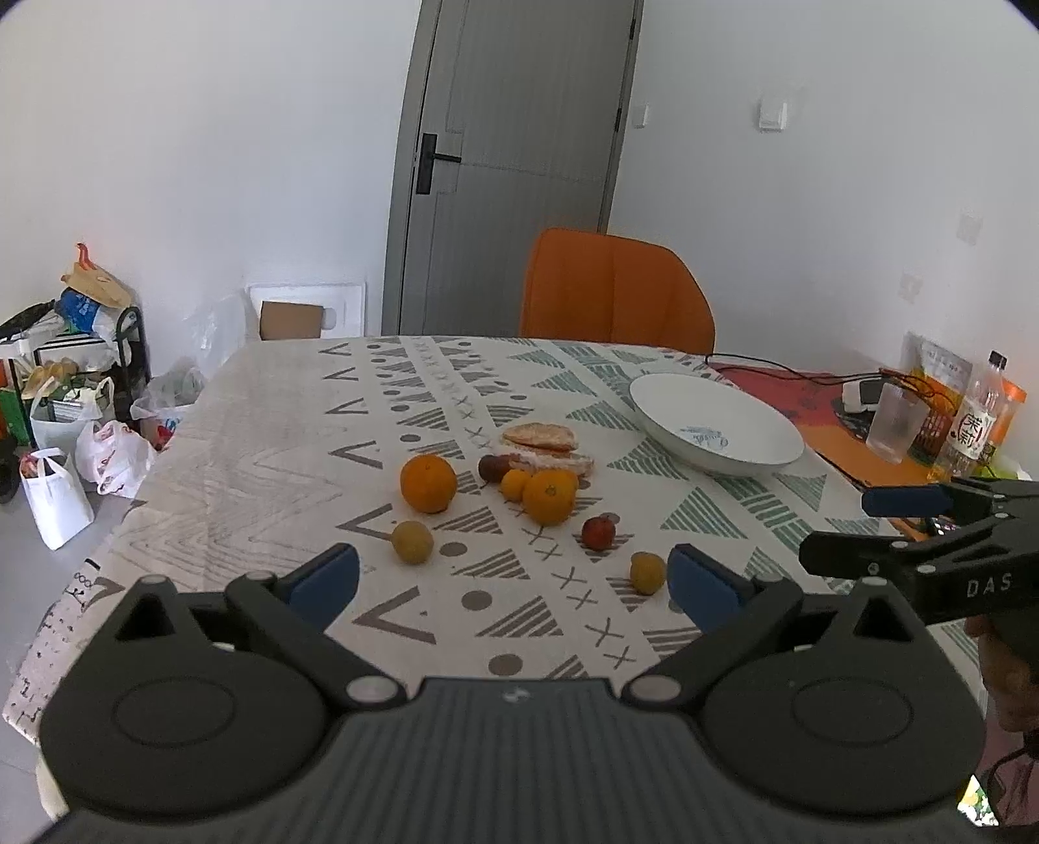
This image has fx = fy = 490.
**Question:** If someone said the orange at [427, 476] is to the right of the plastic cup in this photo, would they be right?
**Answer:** No.

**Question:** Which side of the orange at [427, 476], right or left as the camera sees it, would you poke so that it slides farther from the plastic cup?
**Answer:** Right.

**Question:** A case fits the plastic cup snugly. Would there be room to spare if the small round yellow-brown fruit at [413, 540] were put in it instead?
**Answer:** Yes.

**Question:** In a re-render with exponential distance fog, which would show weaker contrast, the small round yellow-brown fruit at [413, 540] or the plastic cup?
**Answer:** The plastic cup.

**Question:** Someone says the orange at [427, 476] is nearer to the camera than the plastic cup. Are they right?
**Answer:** Yes.

